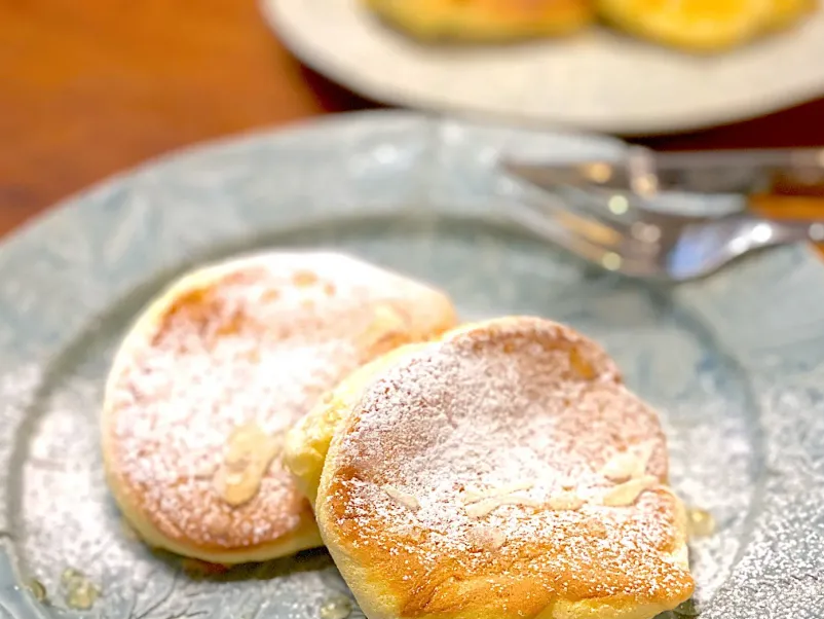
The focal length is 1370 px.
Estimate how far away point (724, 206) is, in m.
0.453
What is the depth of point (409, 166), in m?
0.479
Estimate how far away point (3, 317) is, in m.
0.417
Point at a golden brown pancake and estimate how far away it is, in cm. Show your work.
Location: (494, 493)
Endpoints: (297, 425), (685, 560)
Apparent size = sqrt((685 - 297)^2 + (560 - 425)^2) = 411 px
Real size: about 10.3 cm
Depth = focal length * real size / apparent size = 1370 * 10.3 / 411 = 34.3 cm
